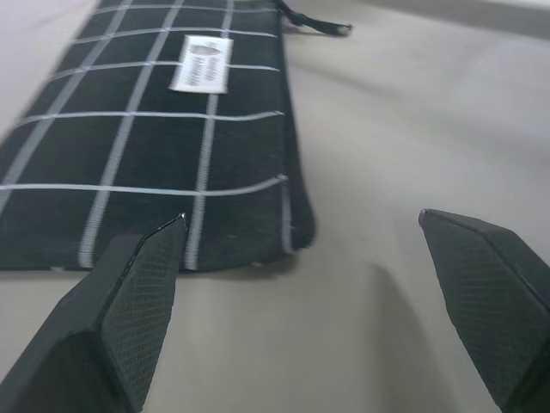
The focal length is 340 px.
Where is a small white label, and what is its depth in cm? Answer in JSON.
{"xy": [203, 69], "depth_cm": 17.0}
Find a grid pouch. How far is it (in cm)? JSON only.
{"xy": [113, 152], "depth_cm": 13.4}
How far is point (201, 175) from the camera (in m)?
0.128
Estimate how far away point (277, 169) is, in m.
0.132
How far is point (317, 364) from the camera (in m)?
0.101
